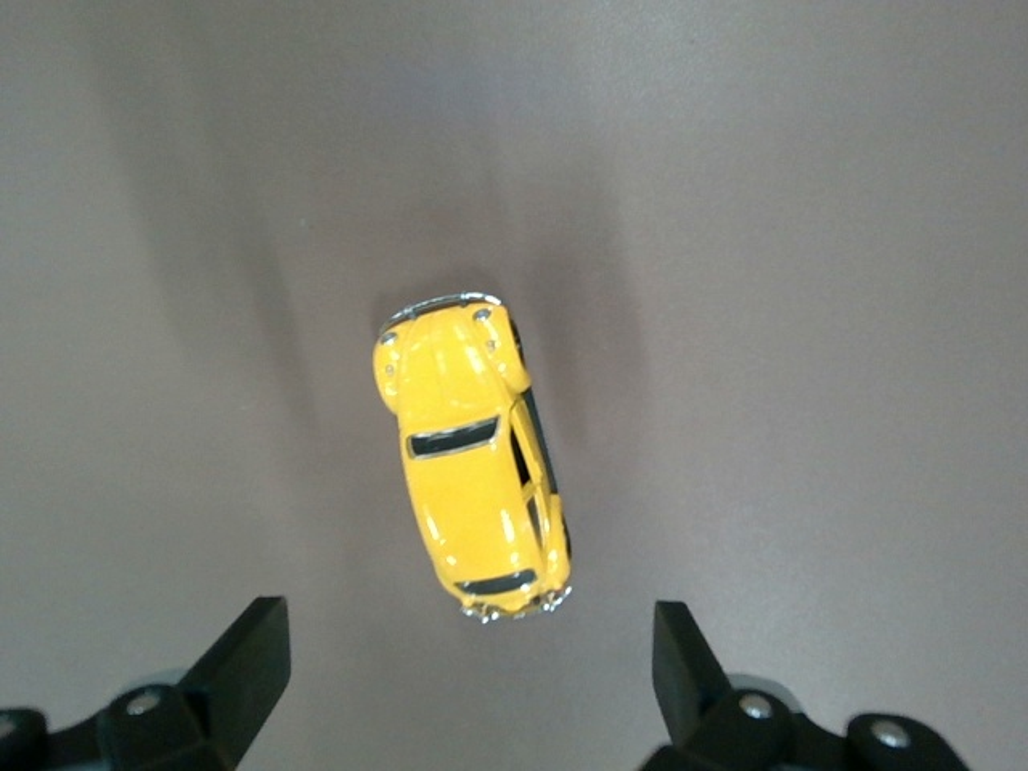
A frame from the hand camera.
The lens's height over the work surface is 8.2 in.
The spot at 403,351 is 0.8 in above the work surface.
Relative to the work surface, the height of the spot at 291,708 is 0.0 in.
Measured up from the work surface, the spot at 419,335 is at 0.8 in.
